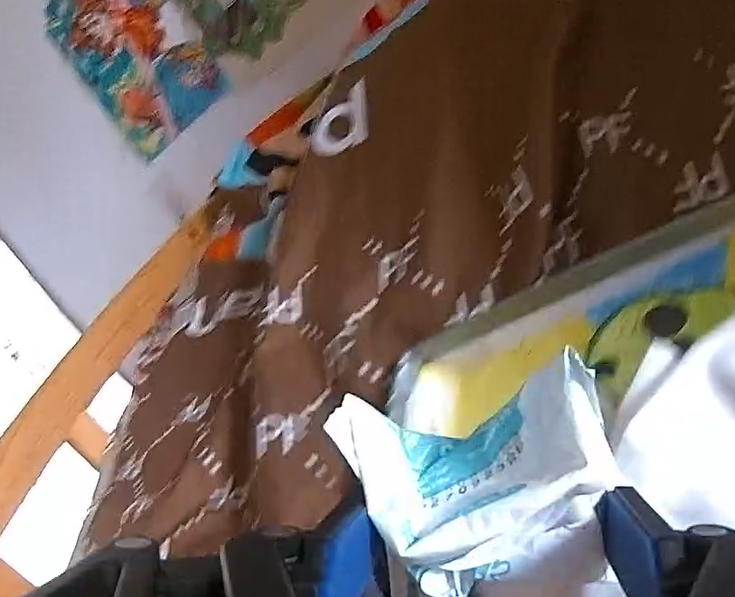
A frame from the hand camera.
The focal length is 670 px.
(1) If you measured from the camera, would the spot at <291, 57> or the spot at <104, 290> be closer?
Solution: spot at <291, 57>
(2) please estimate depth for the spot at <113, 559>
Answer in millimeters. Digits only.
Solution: 86
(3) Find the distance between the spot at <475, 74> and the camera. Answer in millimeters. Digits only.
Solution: 470
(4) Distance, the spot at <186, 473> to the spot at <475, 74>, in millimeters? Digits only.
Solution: 365
